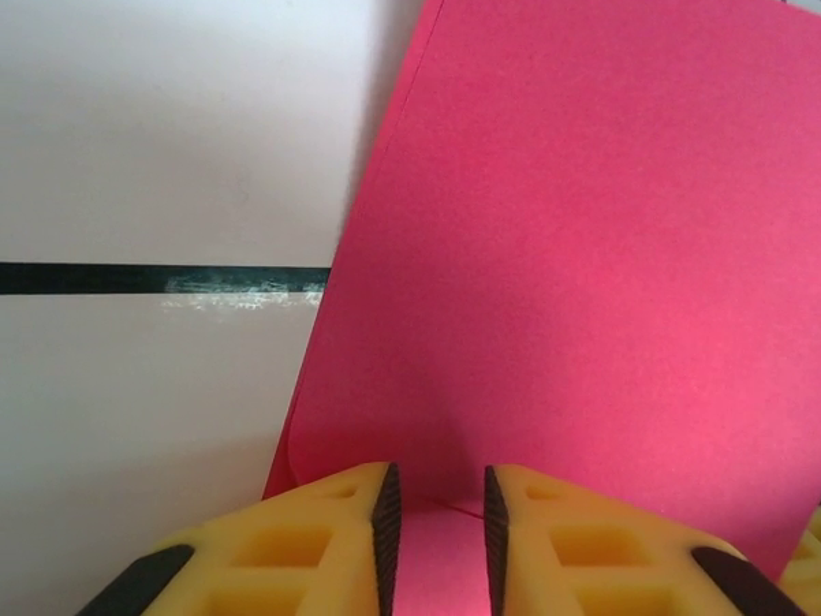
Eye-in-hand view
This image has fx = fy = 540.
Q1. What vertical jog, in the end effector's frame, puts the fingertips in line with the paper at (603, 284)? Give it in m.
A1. 0.031 m up

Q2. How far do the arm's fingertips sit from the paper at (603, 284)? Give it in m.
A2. about 0.045 m

